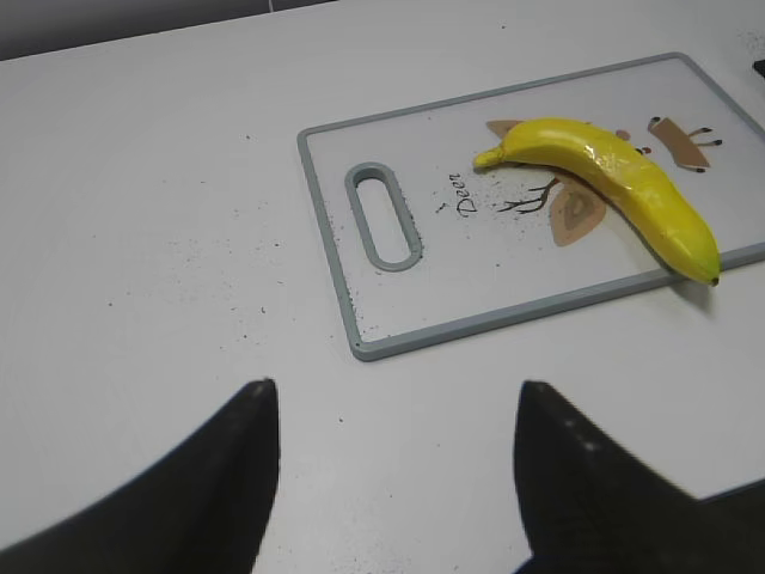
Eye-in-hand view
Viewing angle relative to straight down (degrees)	35°
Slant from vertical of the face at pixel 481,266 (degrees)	89°
